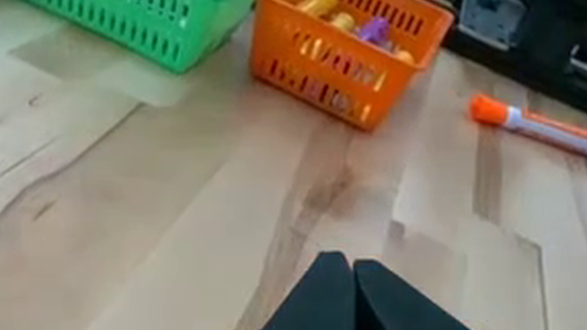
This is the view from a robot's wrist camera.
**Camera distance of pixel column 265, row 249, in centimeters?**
28.9 cm

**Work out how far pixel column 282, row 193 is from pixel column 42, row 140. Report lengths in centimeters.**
11.4 cm

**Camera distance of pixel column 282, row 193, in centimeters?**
33.0 cm

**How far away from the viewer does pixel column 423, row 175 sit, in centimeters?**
39.7 cm

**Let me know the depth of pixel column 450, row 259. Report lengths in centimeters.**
33.4 cm

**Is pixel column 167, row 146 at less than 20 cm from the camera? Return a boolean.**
false

